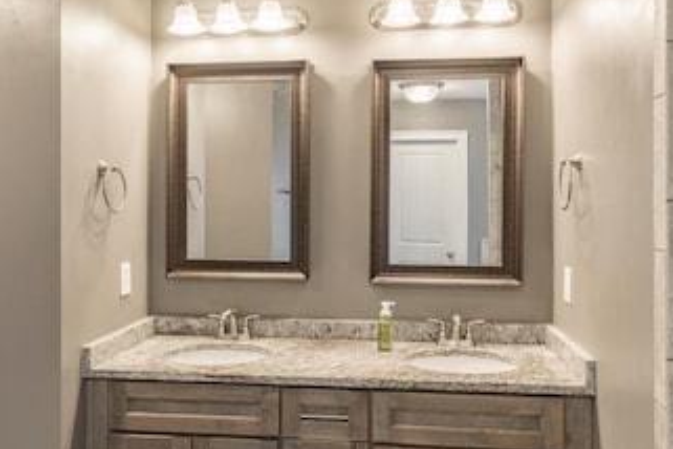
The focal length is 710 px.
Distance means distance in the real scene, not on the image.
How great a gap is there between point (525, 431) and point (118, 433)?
140 cm

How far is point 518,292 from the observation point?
2972 millimetres

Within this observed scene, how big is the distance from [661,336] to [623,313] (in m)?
0.31

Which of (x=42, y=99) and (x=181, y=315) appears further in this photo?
(x=181, y=315)

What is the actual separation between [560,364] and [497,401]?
1.35 feet

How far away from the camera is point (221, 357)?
2854 mm

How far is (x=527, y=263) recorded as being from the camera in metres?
2.97

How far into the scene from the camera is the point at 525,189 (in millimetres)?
2986

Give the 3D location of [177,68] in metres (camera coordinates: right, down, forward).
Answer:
(-0.70, -0.68, 3.17)

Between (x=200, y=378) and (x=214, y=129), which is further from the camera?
(x=214, y=129)

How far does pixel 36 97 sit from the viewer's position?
7.72 ft

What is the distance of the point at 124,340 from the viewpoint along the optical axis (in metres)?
2.79

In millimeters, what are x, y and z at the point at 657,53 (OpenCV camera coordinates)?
(755, -399, 1716)

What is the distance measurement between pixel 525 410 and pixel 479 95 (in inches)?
52.6

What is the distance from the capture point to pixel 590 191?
93.7 inches

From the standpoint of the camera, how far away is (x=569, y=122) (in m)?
2.67

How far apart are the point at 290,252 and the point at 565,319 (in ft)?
3.79

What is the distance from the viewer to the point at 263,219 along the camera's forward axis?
10.2 feet

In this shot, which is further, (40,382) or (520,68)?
(520,68)

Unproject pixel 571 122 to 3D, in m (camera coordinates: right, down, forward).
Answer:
(0.86, -0.37, 2.64)

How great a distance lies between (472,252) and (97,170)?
5.00 feet

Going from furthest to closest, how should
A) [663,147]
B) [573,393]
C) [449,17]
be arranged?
[449,17]
[573,393]
[663,147]

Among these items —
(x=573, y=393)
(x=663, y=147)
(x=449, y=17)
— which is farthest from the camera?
(x=449, y=17)
